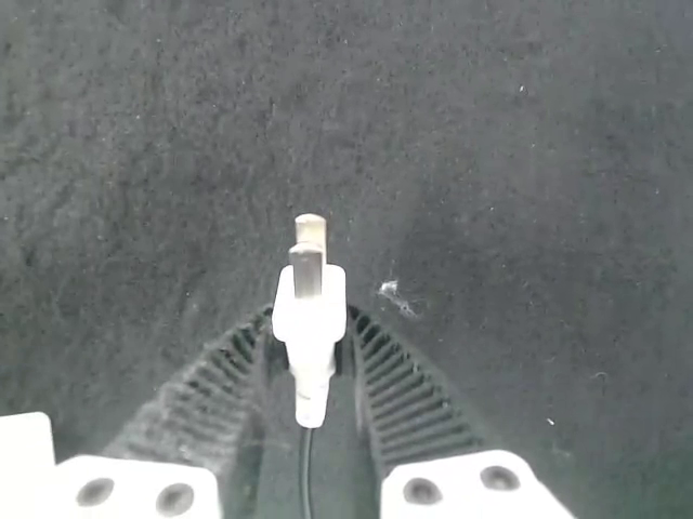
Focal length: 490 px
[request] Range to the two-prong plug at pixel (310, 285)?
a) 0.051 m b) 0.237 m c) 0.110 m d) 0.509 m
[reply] c
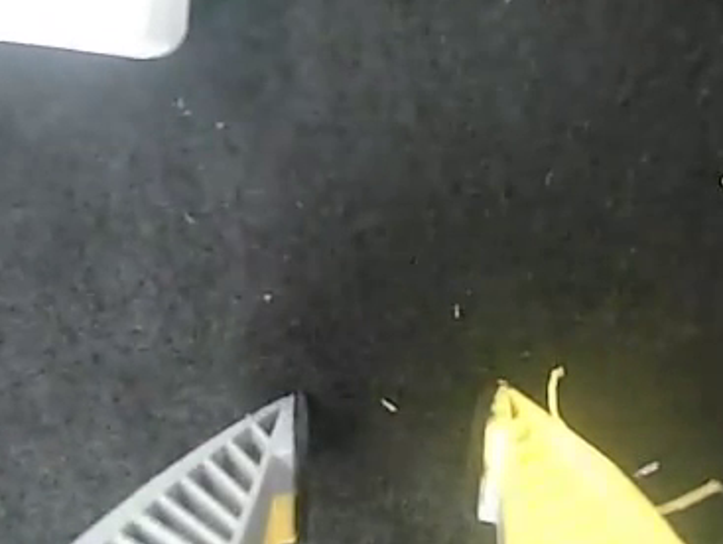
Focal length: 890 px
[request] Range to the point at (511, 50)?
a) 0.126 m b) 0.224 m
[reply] a
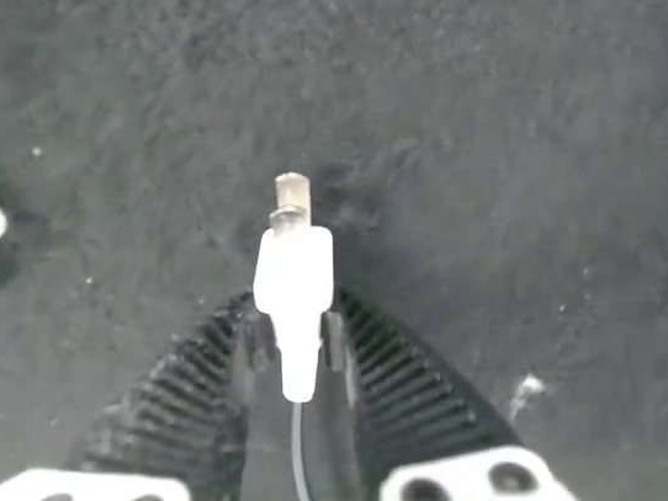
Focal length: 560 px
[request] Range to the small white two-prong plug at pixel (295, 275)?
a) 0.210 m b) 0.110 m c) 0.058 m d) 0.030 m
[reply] b
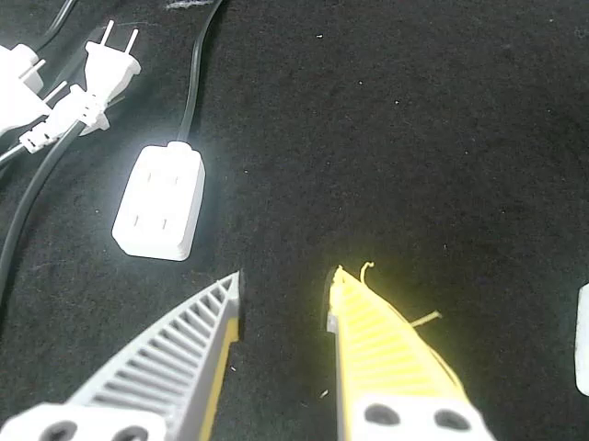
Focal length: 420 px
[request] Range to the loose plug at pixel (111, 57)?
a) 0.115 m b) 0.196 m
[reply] b
